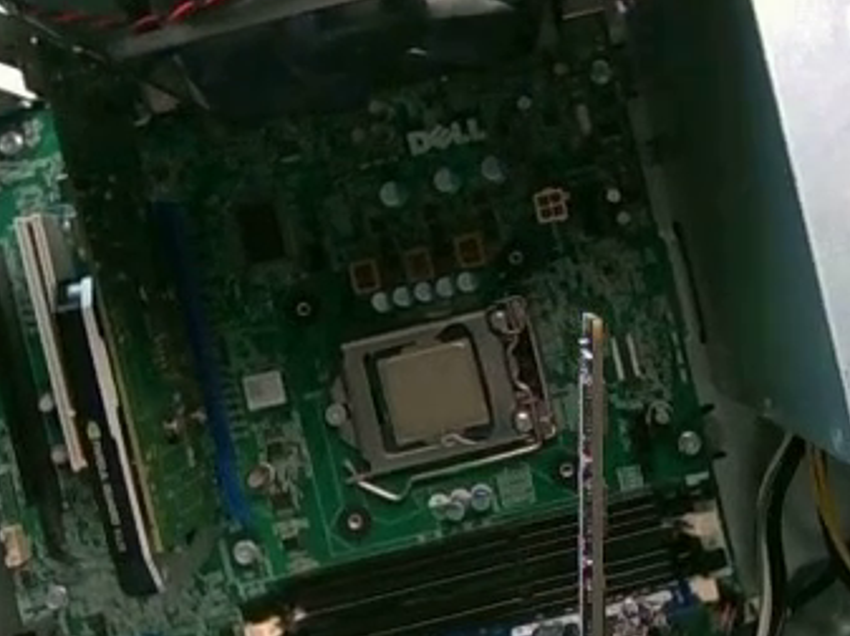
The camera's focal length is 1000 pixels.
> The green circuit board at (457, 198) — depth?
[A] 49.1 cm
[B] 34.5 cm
B
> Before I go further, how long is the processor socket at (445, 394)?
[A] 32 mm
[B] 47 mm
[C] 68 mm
C
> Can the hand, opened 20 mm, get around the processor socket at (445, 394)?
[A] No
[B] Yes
A
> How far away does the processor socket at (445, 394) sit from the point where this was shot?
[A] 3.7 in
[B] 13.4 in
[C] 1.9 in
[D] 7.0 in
B
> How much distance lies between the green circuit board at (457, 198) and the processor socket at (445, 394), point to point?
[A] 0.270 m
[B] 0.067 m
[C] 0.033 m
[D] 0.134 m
B
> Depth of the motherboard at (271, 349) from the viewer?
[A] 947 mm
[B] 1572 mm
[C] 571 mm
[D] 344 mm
D
